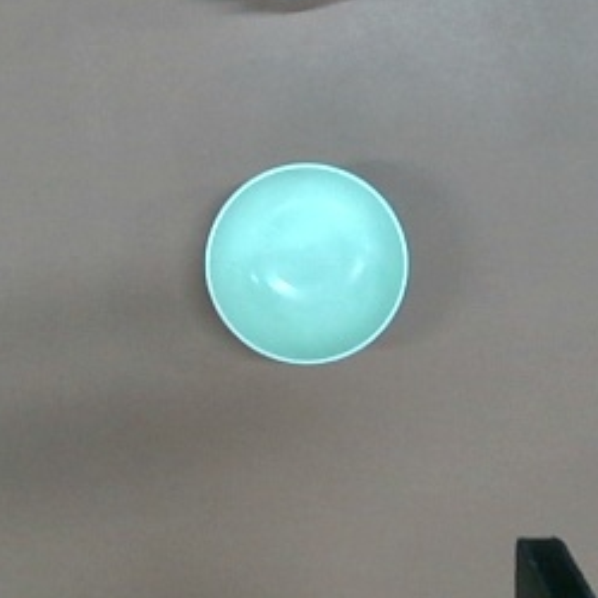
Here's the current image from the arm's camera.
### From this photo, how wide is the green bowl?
13.7 centimetres

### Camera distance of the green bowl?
65.6 centimetres

